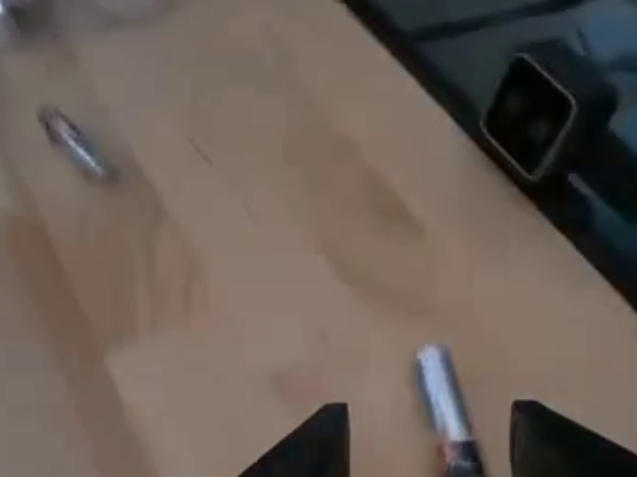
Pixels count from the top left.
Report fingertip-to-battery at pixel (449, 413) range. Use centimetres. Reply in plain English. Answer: Roughly 9.6 centimeters.
